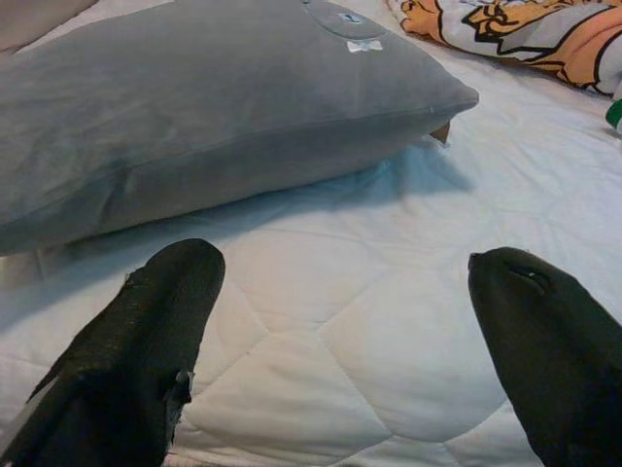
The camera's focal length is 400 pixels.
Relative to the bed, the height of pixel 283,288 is 0.0 cm.
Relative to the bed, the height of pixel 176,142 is 10.6 cm.
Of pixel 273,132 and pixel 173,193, pixel 173,193 is lower.
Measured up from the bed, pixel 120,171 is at 9.7 cm.
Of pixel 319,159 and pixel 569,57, pixel 319,159 is higher.
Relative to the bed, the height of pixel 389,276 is 0.0 cm.
